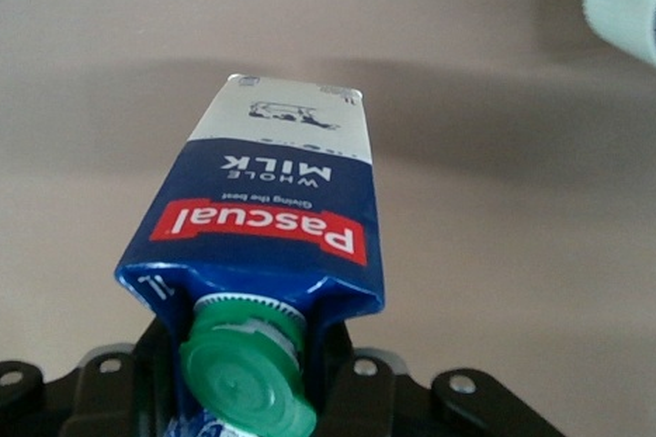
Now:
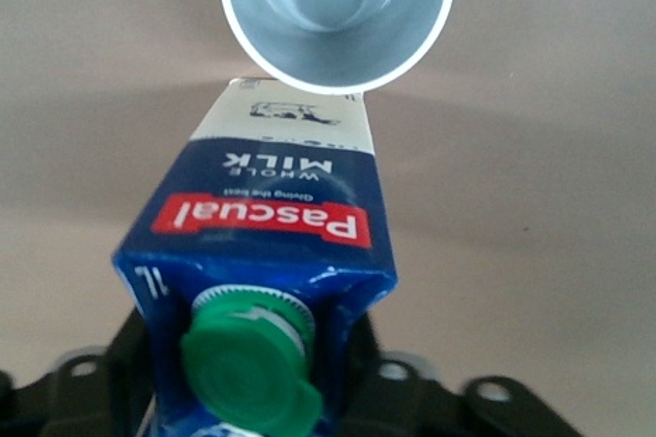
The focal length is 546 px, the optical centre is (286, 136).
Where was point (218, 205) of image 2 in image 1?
moved
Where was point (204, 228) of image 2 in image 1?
moved
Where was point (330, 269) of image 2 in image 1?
moved
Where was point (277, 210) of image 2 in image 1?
moved
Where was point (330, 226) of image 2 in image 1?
moved
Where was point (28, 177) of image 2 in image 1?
[375, 161]
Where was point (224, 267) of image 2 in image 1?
moved
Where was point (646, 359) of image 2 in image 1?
out of view
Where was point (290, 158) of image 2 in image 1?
moved
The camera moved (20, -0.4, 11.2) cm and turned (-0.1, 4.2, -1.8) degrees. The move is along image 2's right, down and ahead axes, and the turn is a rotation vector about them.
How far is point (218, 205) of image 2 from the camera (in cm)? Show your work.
Same point in image 1: it moved, so can't triangulate
Estimated depth ≈ 14.1 cm
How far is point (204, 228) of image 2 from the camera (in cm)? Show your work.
Same point in image 1: it moved, so can't triangulate
Estimated depth ≈ 13.1 cm
